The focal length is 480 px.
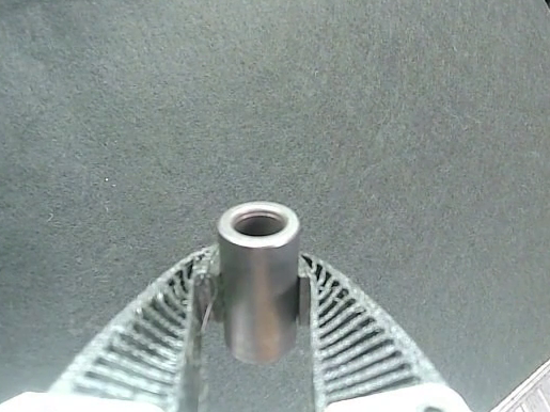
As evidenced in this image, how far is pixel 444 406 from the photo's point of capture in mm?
80

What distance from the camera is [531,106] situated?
0.358 meters

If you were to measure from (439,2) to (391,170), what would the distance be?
0.147 m

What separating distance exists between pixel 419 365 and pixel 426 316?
19.7 cm

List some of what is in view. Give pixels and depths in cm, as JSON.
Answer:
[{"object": "grey sleeve", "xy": [257, 304], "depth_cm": 11.8}]

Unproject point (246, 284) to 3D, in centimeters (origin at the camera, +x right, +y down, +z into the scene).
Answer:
(-0.7, 1.9, 11.6)

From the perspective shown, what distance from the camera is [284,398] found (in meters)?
0.233

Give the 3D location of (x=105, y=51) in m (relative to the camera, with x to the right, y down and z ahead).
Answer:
(-0.087, -0.079, 0.245)

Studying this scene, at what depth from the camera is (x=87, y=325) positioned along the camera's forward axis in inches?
8.27

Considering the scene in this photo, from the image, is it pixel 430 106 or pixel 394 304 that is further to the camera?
pixel 430 106

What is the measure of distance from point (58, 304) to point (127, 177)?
0.064 meters

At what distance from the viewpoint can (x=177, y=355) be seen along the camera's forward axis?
94mm

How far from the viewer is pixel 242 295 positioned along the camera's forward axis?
0.118 metres

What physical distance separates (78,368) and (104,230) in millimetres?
142

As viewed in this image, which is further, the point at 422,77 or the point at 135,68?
the point at 422,77

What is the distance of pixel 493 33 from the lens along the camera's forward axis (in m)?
0.365

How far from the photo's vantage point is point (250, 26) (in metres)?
0.283

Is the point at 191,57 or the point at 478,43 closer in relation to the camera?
the point at 191,57
